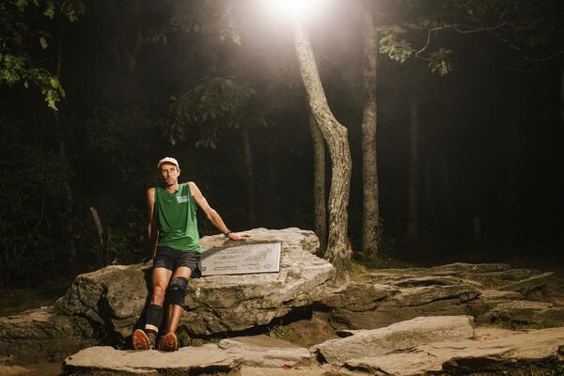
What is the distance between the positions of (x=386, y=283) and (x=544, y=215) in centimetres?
1493

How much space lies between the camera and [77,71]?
18.2 m

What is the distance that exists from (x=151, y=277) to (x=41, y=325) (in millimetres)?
1746

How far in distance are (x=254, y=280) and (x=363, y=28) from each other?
26.8 ft

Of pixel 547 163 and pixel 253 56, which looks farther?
pixel 547 163

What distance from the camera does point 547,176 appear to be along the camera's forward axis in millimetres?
22828

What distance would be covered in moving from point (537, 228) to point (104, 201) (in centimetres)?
1577

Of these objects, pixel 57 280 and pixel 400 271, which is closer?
pixel 400 271

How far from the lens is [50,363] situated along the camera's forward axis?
629 cm

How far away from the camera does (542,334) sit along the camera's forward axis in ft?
16.7

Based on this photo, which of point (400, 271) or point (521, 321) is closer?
point (521, 321)

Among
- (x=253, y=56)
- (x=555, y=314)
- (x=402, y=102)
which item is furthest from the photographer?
(x=402, y=102)

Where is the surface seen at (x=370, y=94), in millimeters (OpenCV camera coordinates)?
(2290, -2411, 11836)

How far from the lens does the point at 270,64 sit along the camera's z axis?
14.9 metres

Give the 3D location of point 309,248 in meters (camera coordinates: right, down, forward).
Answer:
(0.48, 1.05, 7.99)

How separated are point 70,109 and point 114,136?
432 cm

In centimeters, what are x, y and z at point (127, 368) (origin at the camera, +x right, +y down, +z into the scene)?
(-168, 197, 499)

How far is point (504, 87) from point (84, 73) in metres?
17.8

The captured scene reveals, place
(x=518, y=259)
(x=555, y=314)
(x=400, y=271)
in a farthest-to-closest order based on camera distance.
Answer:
1. (x=518, y=259)
2. (x=400, y=271)
3. (x=555, y=314)

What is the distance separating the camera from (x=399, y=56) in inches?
431

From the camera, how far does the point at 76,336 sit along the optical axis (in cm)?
677

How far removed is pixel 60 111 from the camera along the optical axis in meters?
17.3

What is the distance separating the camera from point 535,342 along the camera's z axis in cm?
469
